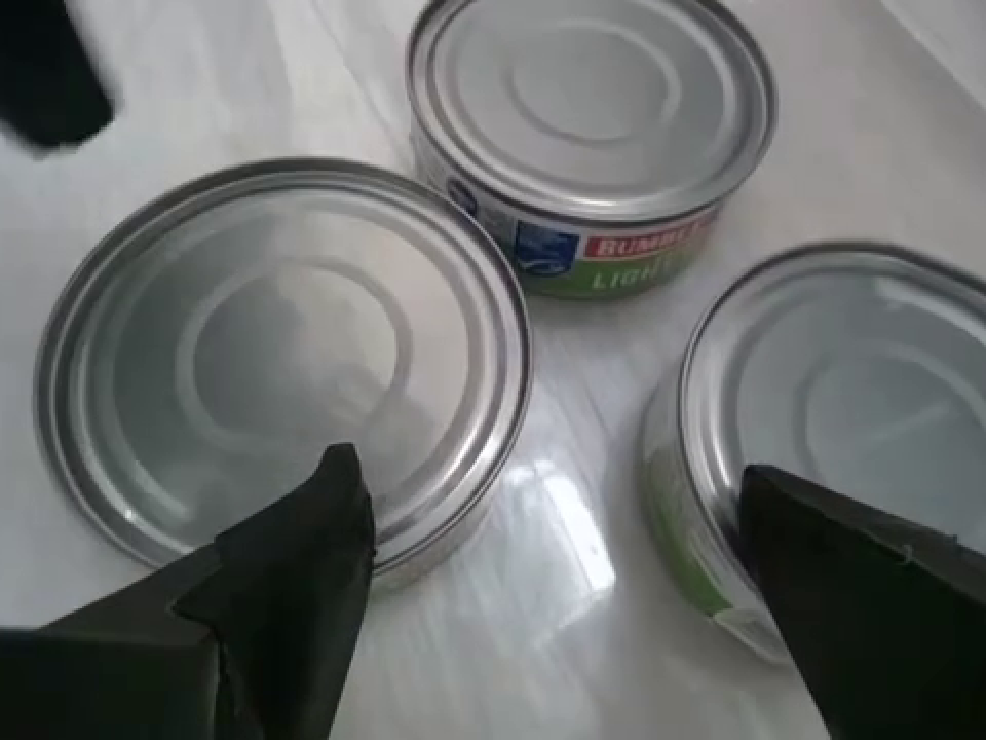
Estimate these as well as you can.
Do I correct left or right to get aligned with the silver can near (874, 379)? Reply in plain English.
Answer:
Horizontally, the silver can near (874, 379) is offset from the gripper to the right.
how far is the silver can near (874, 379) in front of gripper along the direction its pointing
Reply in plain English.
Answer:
The approach depth from the fingertips to the silver can near (874, 379) is about 0.008 metres.
